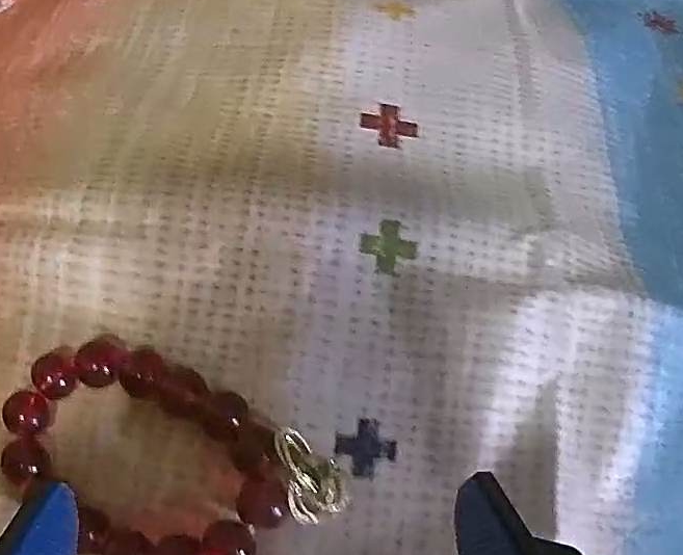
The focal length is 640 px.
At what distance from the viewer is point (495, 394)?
0.168 metres

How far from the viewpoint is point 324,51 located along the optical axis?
228 mm

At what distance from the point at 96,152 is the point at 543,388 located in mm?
153

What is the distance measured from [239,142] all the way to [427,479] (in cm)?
11.8

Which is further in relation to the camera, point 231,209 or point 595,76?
point 595,76

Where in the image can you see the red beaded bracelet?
(152, 471)

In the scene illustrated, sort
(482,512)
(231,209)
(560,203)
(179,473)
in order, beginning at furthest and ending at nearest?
1. (560,203)
2. (231,209)
3. (179,473)
4. (482,512)

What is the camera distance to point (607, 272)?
188 mm

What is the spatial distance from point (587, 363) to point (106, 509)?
0.138 metres

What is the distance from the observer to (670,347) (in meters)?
0.178

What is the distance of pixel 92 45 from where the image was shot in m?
0.225

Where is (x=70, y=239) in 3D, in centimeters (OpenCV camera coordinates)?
(-7.8, -1.2, 17.3)

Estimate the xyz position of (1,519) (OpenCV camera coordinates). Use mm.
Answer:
(-89, 63, 142)

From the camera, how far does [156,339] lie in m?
0.171

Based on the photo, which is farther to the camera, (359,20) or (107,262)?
(359,20)

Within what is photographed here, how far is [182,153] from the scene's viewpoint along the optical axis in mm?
195

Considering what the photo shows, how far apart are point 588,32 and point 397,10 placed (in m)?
0.090

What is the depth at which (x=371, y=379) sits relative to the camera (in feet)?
0.558
